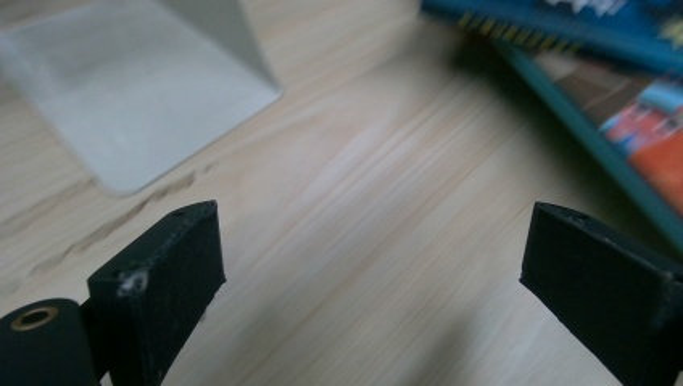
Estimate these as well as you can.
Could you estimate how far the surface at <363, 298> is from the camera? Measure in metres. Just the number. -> 0.117
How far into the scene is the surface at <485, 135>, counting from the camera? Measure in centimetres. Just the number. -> 16.0
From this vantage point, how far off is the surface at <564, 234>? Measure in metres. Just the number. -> 0.078
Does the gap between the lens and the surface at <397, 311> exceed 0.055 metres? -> yes
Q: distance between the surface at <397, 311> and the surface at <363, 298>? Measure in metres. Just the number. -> 0.012
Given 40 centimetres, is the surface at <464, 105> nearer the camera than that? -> yes
